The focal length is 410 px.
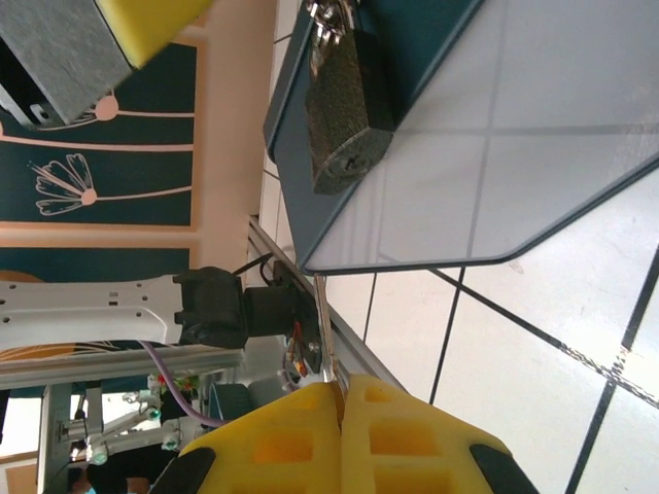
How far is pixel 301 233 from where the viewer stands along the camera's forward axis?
0.500 feet

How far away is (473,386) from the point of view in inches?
9.72

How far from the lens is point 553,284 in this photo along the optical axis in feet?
0.647

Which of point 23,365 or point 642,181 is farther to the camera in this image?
point 23,365

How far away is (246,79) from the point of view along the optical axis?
0.702 metres

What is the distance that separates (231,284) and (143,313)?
0.326ft

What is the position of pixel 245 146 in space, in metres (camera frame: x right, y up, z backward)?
(-0.152, 0.191, -0.739)

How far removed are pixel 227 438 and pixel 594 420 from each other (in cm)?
18.1

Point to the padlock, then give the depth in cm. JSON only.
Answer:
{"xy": [345, 113], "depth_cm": 9.5}

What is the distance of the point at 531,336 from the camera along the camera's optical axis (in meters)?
0.208

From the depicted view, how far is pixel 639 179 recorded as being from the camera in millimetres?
161

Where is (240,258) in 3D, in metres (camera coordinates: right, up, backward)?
(-0.178, -0.015, -0.816)

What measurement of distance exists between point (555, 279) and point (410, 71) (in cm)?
14.8

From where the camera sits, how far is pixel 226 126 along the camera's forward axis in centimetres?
71.7

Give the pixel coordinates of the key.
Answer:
(323, 329)

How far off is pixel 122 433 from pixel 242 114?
86.5 centimetres

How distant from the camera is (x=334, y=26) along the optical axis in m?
0.104

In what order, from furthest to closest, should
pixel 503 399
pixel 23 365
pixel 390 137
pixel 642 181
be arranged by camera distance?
pixel 23 365 → pixel 503 399 → pixel 642 181 → pixel 390 137

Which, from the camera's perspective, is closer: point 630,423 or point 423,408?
point 423,408
